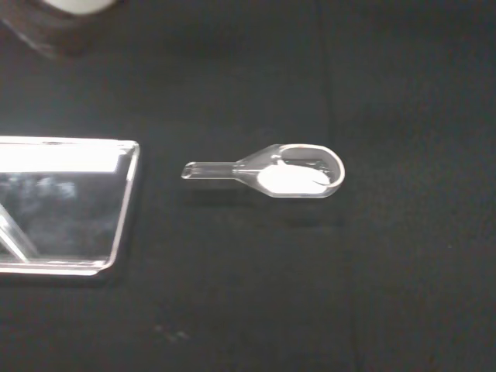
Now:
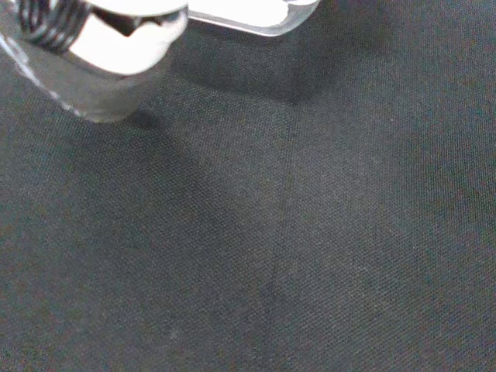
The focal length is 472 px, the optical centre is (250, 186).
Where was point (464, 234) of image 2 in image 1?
[438, 270]
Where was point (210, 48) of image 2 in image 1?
[301, 205]
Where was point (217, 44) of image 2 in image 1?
[304, 203]
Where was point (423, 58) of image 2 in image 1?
[402, 187]
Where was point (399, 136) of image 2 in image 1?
[398, 229]
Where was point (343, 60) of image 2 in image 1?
[364, 197]
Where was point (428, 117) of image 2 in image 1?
[410, 217]
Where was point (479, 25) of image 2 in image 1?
[428, 163]
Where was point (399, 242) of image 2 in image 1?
[408, 279]
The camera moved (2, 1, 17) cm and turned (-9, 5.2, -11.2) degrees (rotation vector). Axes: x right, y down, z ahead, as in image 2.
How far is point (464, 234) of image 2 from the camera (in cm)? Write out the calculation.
Match in image 1: (438, 270)
Lens distortion: small
Corrected for the turn = (438, 270) rotated by (9, -5.2, 11.2) degrees = (375, 223)
Disparity in x = 375 - 464 = -89 px
Pixels from centre = 375 - 250 = 125 px
Depth = (focal length * move right - pixels from centre * move ahead) / disparity = (472 * 2 - 125 * 17) / (-89) = (944 - 2125) / (-89) = -1181 / (-89) = 13.3 cm
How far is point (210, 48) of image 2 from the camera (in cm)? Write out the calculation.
Match in image 1: (301, 205)
Lens distortion: small
Corrected for the turn = (301, 205) rotated by (9, -5.2, 11.2) degrees = (261, 137)
Disparity in y = 137 - 48 = 89 px
Pixels from centre = 137 - 186 = -49 px
Depth = (focal length * move down - pixels from centre * move ahead) / disparity = (472 * 1 - (-49) * 17) / 89 = (472 - (-833)) / 89 = 1305 / 89 = 14.7 cm
